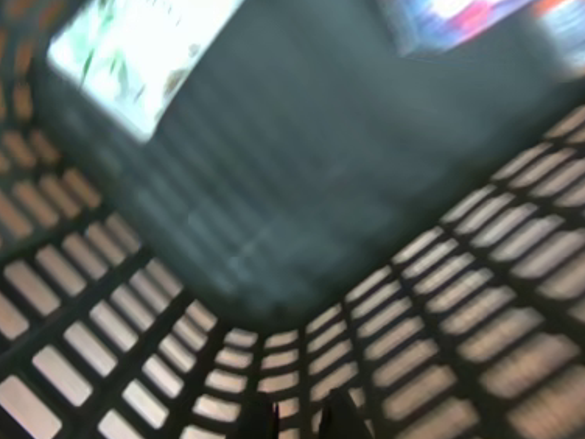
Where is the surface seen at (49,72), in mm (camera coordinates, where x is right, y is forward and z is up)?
(-145, 302, 87)

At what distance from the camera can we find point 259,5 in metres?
0.296

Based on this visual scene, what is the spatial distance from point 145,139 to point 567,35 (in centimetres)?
24.4

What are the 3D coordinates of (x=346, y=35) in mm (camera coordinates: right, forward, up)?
(31, 295, 106)

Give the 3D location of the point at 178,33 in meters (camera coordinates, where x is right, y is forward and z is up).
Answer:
(-0.062, 0.279, 0.101)

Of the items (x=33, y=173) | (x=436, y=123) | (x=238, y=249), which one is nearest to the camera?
(x=33, y=173)

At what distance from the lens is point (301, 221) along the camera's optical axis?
0.319 m

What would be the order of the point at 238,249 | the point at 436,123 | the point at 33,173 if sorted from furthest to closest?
the point at 238,249, the point at 436,123, the point at 33,173

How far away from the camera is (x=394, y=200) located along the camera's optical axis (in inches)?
12.27

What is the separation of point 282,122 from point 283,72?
29 millimetres

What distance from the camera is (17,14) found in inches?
10.31

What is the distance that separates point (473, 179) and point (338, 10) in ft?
0.415

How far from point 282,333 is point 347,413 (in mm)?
253

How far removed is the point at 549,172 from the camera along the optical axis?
25.3cm

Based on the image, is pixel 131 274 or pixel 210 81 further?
pixel 210 81

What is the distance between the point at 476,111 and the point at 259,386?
202 millimetres

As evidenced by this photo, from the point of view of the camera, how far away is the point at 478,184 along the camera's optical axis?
30.0cm

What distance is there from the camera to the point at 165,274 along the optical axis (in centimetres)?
31.2

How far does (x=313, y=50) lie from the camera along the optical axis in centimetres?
29.8

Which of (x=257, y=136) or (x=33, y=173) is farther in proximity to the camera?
(x=257, y=136)

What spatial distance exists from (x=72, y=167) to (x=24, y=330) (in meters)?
0.132

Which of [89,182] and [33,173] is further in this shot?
[89,182]

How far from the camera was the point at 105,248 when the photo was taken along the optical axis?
280mm
